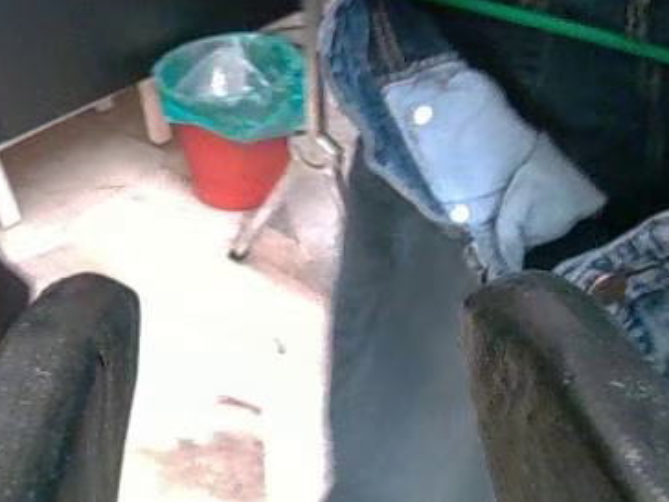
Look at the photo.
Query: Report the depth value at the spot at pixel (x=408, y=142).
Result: 325 millimeters, roughly.
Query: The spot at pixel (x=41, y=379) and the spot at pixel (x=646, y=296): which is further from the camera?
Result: Looks like the spot at pixel (x=646, y=296).
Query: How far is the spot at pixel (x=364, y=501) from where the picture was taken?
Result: Roughly 470 millimeters.
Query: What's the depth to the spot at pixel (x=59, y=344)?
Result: 71 millimeters or so.
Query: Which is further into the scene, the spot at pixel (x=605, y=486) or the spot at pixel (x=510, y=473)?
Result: The more distant is the spot at pixel (x=510, y=473).
